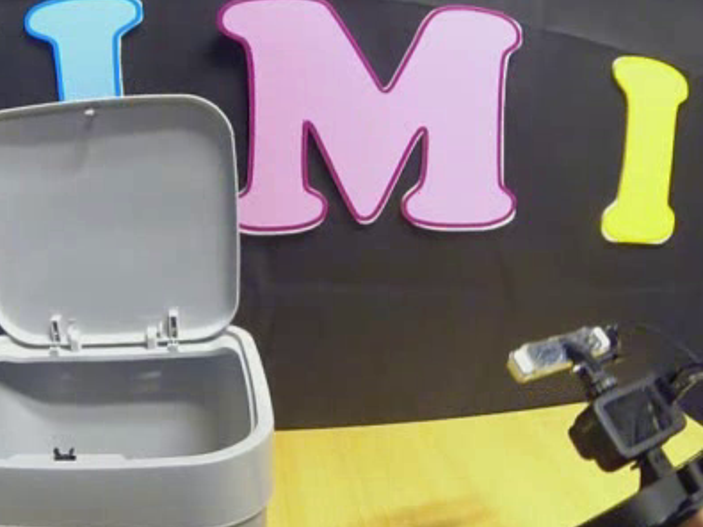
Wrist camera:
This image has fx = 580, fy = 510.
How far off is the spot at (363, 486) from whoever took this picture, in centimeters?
65.6 centimeters
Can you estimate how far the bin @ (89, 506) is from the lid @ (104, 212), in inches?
9.4 inches
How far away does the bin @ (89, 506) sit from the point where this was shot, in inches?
8.6 inches
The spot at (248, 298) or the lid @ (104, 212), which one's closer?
the lid @ (104, 212)
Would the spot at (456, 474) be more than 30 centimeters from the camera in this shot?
yes
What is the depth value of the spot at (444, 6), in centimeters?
62.3 centimeters
